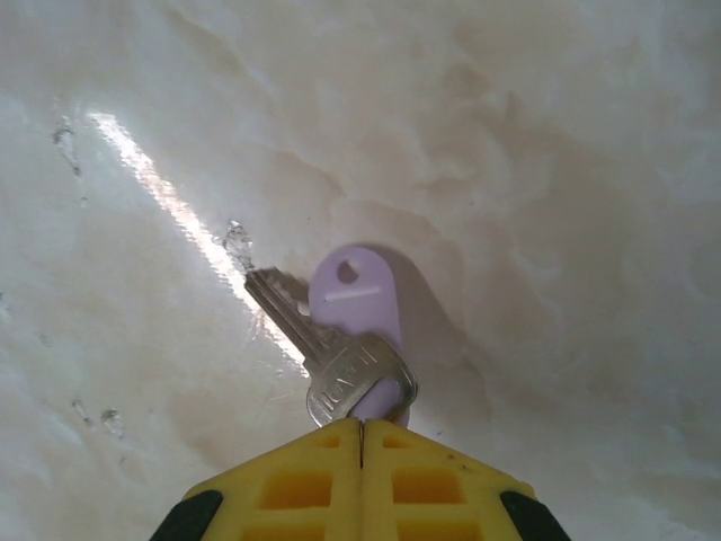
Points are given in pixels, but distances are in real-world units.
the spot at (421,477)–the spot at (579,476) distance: 0.072 metres
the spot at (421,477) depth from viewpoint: 0.071 metres
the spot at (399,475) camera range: 0.070 metres
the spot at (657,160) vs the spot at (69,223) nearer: The spot at (657,160)
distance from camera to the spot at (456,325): 0.112 metres
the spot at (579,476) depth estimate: 0.119 metres
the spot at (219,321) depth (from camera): 0.121 metres
